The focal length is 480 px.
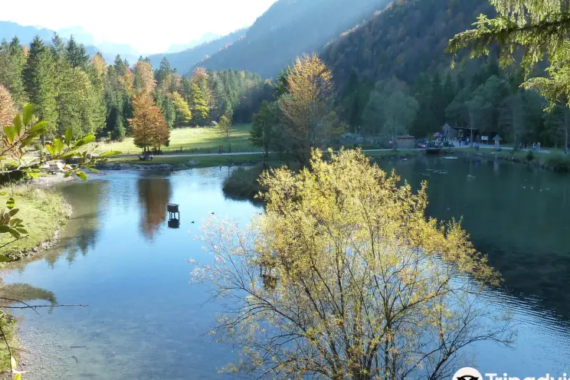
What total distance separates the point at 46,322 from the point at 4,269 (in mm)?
7793

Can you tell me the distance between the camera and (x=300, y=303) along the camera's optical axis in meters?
13.5

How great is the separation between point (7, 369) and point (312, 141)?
33.4 m

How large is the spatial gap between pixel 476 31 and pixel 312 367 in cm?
842

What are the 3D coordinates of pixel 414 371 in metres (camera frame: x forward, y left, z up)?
(15.03, -4.01, -5.62)

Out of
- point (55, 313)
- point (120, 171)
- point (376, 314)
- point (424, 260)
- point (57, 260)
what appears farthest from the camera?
point (120, 171)

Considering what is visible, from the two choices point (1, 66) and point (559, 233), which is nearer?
point (559, 233)

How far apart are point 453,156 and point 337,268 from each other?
67786mm

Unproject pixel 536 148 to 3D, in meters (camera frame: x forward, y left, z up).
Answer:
(70.44, -36.42, 6.04)

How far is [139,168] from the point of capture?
61.6m

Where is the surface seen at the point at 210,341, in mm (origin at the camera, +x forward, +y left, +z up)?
(17740, 2738, -5544)

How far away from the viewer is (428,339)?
16.1 metres

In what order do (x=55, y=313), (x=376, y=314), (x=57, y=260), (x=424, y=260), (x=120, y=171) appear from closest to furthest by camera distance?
(x=376, y=314) < (x=424, y=260) < (x=55, y=313) < (x=57, y=260) < (x=120, y=171)

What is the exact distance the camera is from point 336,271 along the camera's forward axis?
13367 mm

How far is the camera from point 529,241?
29327mm

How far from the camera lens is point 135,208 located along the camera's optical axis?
3932cm

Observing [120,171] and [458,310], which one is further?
[120,171]

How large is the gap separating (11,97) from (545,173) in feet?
215

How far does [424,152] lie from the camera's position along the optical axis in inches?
3136

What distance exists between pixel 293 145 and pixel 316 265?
1338 inches

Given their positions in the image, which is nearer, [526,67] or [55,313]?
[526,67]

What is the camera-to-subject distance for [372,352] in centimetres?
1185

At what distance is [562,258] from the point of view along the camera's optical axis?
85.9 ft
